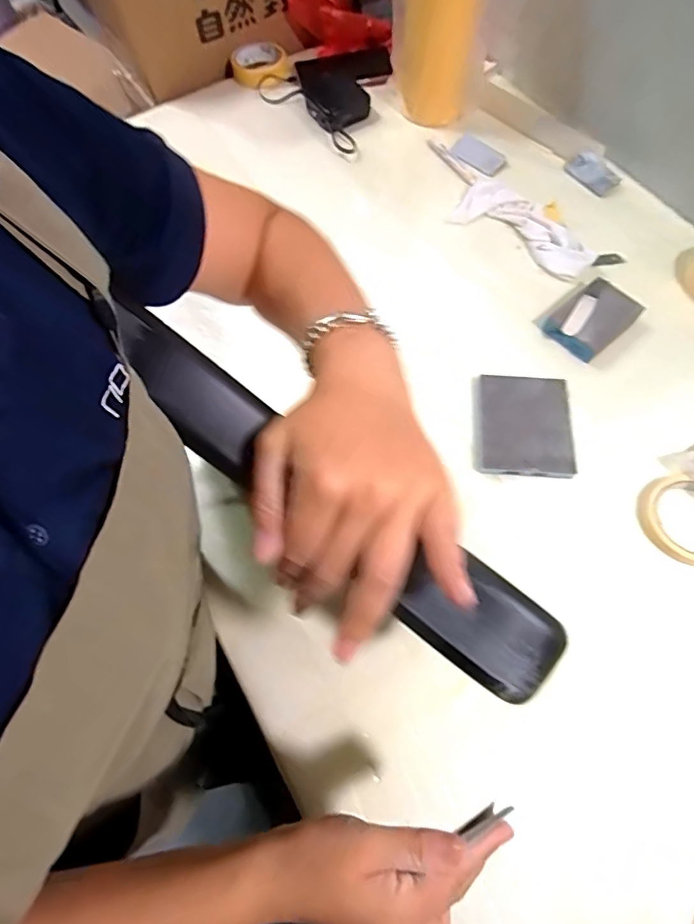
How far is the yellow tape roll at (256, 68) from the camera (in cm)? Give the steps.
Endpoints: (230, 65), (291, 65)
Actual span ≈ 10.2 cm
Span in pixels = 291 − 230 = 61 px
Focal length ≈ 500 px
Depth = focal length × actual span / span in pixels = 500 × 10.2 / 61 = 83.6 cm
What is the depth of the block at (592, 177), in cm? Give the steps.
Endpoints: (573, 156), (615, 189)
Actual span ≈ 7.6 cm
Span in pixels = √((615 − 573)² + (189 − 156)²) = 53 px
Depth = focal length × actual span / span in pixels = 500 × 7.6 / 53 = 71.7 cm
